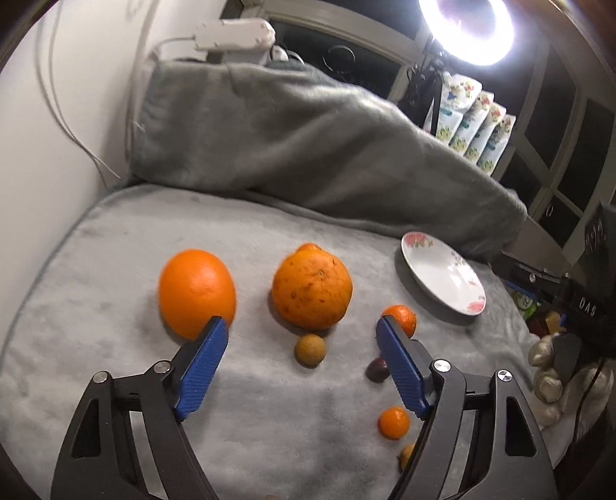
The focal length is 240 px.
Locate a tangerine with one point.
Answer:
(402, 317)

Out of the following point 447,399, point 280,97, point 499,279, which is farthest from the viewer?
point 499,279

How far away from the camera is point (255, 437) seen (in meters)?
0.124

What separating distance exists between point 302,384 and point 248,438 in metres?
0.062

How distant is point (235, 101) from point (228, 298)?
9.99 inches

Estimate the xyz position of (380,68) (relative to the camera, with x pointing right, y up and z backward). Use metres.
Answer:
(0.373, 0.899, -0.828)

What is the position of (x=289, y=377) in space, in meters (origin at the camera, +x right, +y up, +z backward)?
(-0.011, -0.097, -0.170)

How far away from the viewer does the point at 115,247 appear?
0.200m

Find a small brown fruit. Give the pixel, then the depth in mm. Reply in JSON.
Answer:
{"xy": [310, 349], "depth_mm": 178}

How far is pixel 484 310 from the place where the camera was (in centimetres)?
32.5

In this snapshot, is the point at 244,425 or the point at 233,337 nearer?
the point at 244,425

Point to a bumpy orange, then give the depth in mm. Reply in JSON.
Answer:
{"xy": [312, 287], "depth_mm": 189}

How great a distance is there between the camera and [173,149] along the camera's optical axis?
0.274 m

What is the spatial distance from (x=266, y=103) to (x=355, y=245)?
235 millimetres

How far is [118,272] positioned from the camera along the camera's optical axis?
0.182 metres

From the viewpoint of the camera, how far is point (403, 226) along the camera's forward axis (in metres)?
0.410

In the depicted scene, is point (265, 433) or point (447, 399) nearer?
point (447, 399)

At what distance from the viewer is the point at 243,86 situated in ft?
0.792

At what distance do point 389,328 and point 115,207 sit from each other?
1.105 ft

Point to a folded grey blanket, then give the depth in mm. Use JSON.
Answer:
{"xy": [308, 146], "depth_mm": 293}

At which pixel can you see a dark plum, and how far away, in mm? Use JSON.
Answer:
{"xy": [376, 369], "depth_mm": 181}

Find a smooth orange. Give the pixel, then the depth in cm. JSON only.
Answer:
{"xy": [196, 292], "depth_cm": 14.9}

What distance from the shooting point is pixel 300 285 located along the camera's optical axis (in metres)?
0.190
